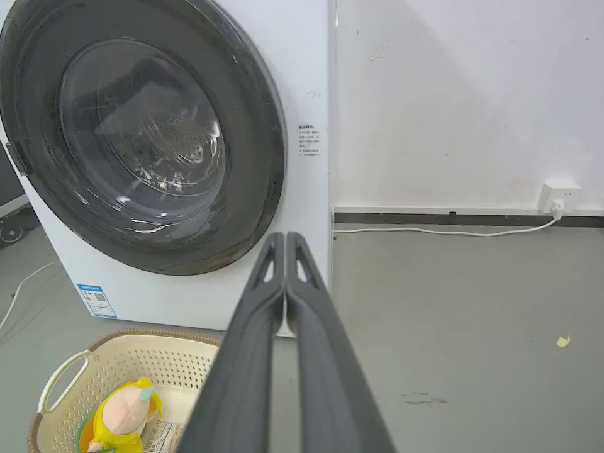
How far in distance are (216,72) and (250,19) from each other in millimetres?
76

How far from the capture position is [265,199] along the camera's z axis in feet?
1.490

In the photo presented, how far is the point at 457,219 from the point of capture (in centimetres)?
106.8

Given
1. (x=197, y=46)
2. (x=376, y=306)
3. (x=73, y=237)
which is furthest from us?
(x=376, y=306)

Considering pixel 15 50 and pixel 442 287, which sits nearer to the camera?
pixel 15 50

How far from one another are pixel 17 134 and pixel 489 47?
106.4 centimetres

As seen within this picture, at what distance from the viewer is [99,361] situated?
0.536 m

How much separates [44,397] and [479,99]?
3.833 ft

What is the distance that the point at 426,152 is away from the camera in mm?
972

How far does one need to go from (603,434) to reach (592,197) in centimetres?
74.3

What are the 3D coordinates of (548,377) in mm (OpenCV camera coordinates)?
(484, 296, 623)

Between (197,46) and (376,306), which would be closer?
(197,46)

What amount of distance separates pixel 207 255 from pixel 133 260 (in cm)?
16.6

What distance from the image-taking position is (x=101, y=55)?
1.396 feet

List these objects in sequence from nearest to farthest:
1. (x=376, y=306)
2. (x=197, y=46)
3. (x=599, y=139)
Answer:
(x=197, y=46)
(x=376, y=306)
(x=599, y=139)

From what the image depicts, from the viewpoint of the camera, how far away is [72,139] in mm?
513

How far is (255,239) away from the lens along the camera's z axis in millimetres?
492

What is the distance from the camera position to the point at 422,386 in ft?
2.033

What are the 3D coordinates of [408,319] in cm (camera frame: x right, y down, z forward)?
(25.5, 22.4, 76.2)

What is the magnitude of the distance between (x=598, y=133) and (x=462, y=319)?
67.1cm

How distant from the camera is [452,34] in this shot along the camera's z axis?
2.636ft

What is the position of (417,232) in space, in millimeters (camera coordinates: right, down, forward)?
(388, 19, 1072)

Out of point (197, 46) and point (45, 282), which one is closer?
point (197, 46)
